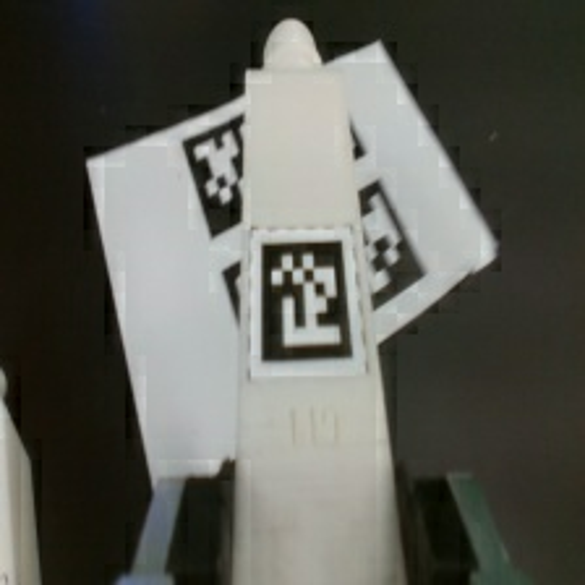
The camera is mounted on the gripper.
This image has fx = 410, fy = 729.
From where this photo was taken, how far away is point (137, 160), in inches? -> 9.6 inches.
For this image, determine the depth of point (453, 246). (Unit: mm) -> 252 millimetres.
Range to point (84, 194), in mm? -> 230 millimetres.
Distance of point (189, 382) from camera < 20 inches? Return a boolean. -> True
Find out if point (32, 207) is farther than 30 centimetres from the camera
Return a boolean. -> False
